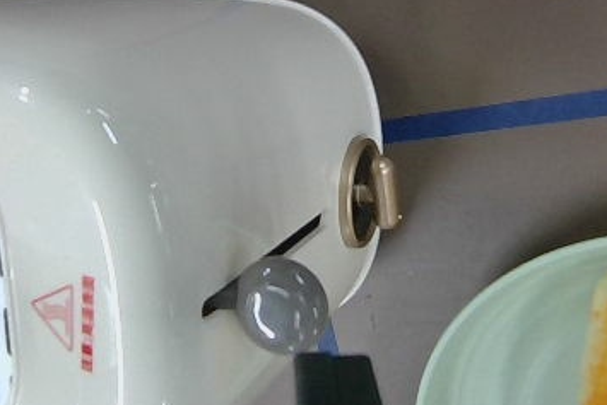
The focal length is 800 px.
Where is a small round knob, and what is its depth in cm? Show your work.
Pixel: (282, 311)
Endpoints: (282, 257), (282, 352)
Apparent span = 352 - 257 = 95 px
Real span ≈ 2.3 cm
Depth = focal length · real span / apparent span = 800 · 2.3 / 95 = 19.4 cm
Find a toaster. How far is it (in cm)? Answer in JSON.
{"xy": [43, 342], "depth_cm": 19.6}
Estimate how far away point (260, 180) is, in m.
0.215
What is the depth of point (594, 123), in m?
0.289
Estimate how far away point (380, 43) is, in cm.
31.4
